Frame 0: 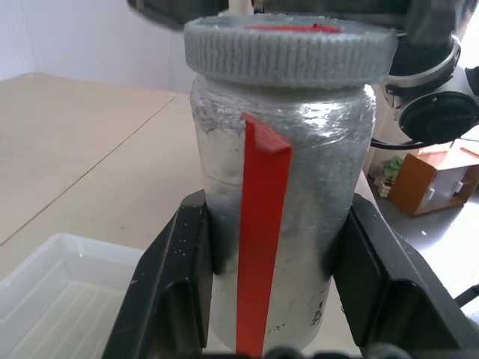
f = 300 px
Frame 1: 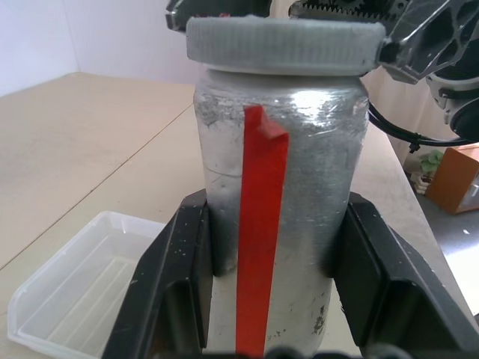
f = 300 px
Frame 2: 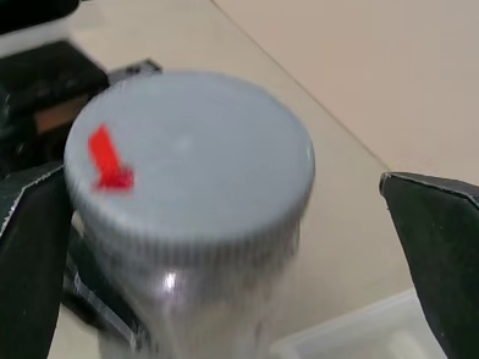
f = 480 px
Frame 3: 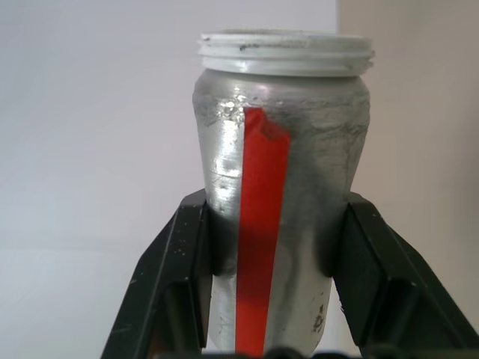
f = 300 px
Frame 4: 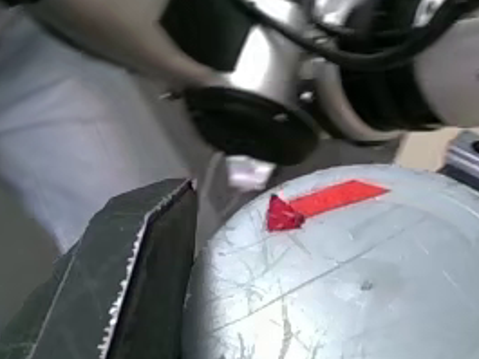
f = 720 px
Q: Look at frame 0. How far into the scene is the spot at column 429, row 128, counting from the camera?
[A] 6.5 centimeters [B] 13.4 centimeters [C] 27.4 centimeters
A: C
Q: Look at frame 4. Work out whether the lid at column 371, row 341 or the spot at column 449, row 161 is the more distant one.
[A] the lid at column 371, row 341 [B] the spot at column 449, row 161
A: B
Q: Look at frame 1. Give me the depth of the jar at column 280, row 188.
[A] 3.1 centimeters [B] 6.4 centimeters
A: B
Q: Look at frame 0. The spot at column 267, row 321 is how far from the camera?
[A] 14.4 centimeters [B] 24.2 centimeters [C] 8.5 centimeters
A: C
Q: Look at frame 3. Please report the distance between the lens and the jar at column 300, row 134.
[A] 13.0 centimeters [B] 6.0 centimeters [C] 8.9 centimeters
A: B
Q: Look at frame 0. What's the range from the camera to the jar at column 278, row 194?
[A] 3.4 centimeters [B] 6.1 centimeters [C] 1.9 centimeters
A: B
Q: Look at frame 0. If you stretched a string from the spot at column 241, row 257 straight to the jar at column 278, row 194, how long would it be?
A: 1.9 centimeters.
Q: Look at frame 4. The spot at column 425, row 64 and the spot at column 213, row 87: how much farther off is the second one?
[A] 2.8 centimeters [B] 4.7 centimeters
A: B
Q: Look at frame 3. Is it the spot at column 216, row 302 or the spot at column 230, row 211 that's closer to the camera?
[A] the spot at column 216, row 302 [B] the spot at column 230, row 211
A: B
